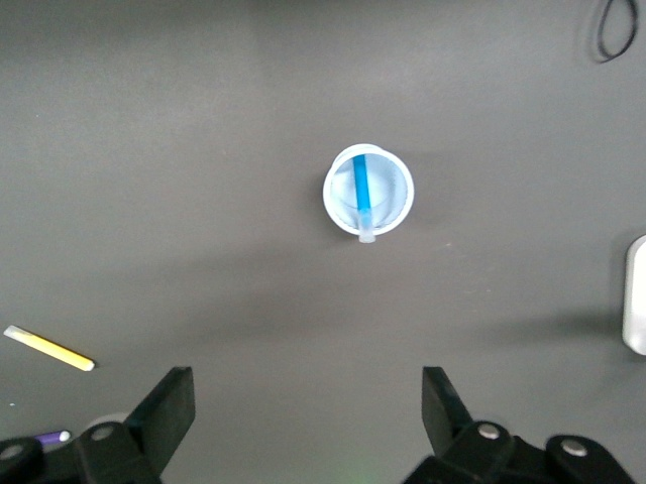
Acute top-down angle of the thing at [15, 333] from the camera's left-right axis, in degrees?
25 degrees.
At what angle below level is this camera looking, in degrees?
73 degrees.
